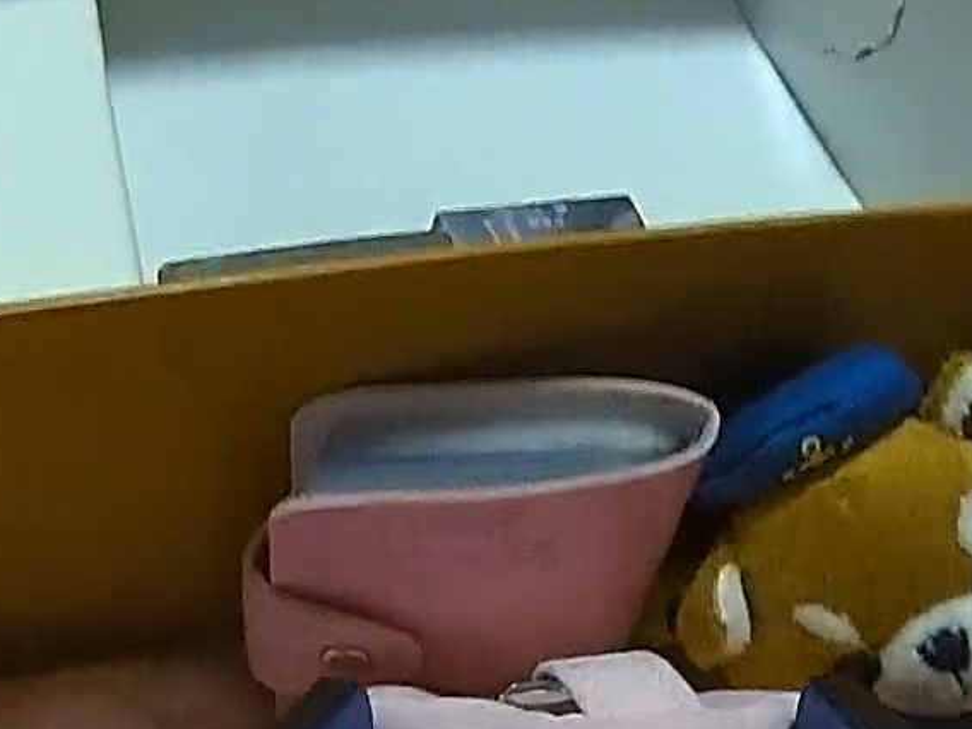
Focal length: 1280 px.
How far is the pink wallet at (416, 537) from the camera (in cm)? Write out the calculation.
Physical size: about 7.1 cm
Opposite edges: (254, 540), (673, 533)
Size in pixels = sqrt((673 - 254)^2 + (540 - 533)^2) = 419 px
Depth = focal length * physical size / size in pixels = 1280 * 7.1 / 419 = 21.7 cm
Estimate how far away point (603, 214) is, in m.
0.330
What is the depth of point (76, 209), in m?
0.282
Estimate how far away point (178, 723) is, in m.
0.232
